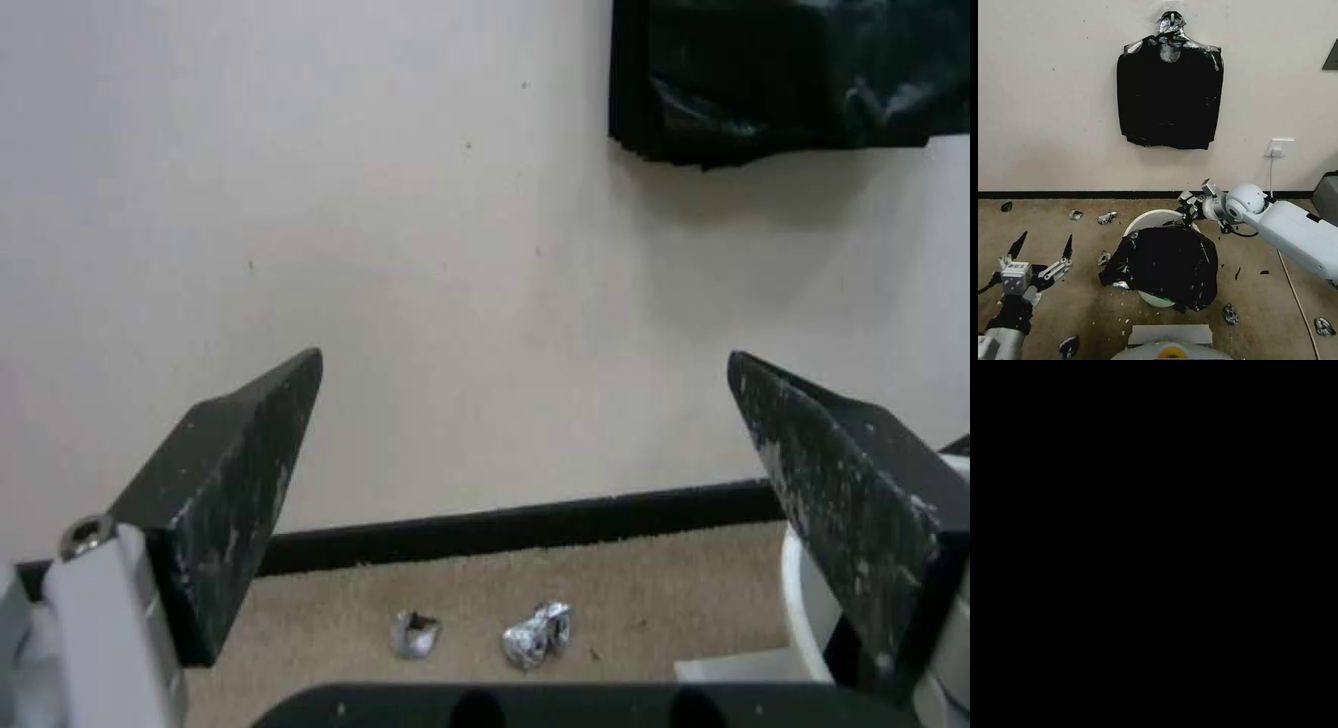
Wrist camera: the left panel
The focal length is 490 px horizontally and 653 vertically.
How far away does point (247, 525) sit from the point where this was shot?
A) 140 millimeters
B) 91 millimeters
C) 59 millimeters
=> B)
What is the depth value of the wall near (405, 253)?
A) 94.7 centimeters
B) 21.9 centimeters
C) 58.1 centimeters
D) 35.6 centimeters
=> C)
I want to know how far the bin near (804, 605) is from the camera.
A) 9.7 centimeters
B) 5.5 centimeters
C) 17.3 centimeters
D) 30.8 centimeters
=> D)
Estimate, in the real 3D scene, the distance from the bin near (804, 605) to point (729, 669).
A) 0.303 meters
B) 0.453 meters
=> A)
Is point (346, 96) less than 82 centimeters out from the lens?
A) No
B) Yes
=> B)
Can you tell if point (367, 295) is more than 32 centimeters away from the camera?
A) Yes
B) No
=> A)
